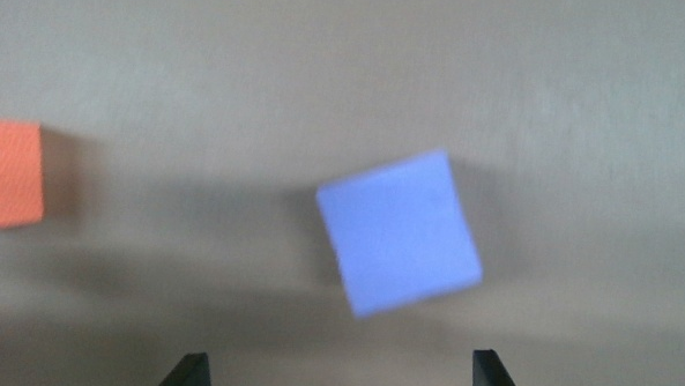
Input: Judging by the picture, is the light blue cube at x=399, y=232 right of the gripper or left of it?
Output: right
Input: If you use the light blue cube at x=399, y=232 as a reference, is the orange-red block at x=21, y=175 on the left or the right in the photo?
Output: left
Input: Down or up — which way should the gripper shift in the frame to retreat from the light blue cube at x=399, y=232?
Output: down
